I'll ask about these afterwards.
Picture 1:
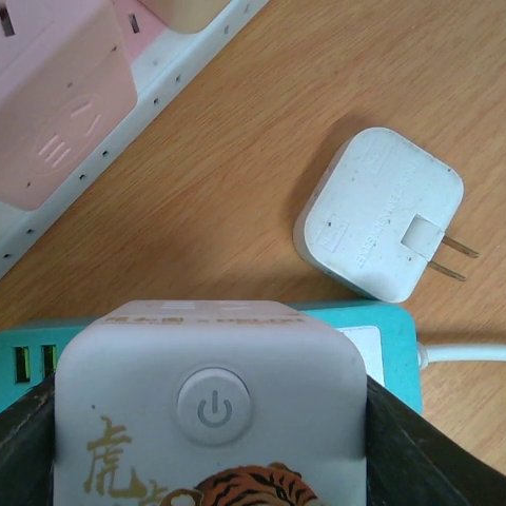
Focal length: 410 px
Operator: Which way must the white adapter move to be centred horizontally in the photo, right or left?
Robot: Left.
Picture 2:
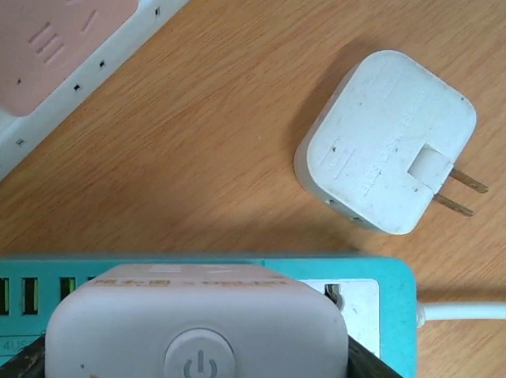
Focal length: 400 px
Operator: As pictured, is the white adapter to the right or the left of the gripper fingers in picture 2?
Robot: Right.
